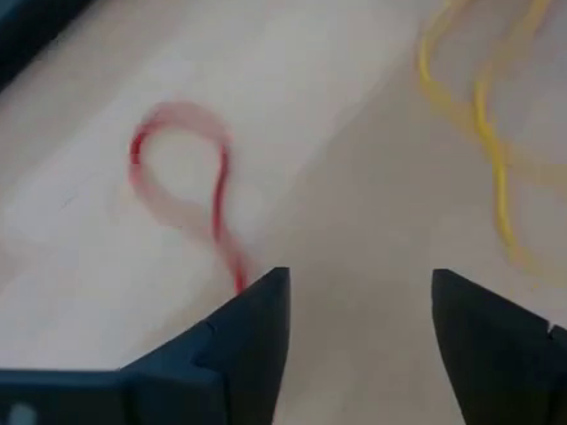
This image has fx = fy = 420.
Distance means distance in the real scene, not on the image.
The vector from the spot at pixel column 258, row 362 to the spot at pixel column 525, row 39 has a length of 142 millimeters.
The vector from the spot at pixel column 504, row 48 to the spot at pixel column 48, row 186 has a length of 161 millimeters.
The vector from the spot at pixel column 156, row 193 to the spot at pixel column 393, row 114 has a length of 82 millimeters.
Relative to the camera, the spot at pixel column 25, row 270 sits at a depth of 136 millimeters.
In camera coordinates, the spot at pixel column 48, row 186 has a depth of 140 millimeters.
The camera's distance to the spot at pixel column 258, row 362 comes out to 75 millimeters.
